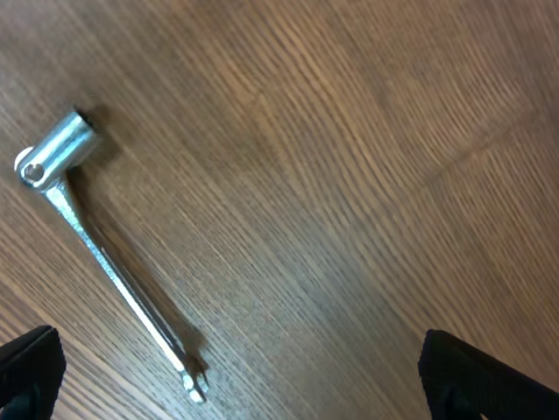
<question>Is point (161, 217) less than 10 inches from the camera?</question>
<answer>Yes</answer>
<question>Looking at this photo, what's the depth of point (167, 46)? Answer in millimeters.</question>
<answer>Around 137 millimeters</answer>
